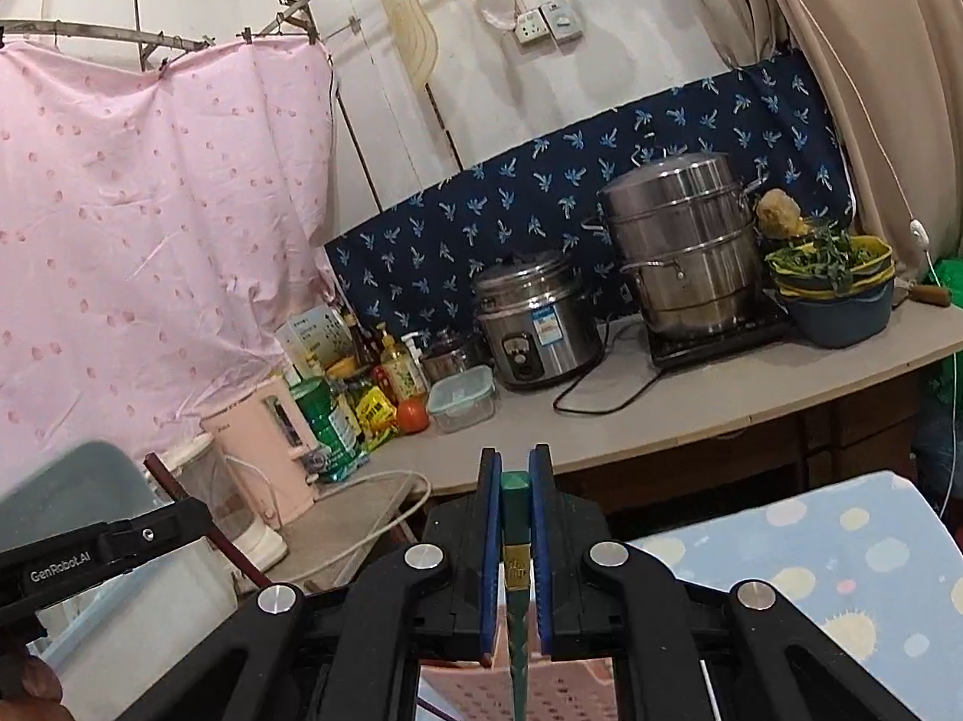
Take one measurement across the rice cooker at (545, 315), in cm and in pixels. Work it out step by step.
Actual size: about 23.0 cm
Endpoints: (487, 337), (588, 300)
Apparent size = sqrt((588 - 487)^2 + (337 - 300)^2) = 108 px
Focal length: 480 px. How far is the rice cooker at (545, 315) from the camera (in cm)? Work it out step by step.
Distance = focal length * actual size / apparent size = 480 * 23.0 / 108 = 102.2 cm
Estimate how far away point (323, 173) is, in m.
1.26
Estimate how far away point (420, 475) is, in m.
0.81
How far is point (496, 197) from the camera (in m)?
1.17
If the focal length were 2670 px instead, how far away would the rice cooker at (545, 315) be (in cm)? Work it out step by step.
Distance = focal length * actual size / apparent size = 2670 * 23.0 / 108 = 568.6 cm
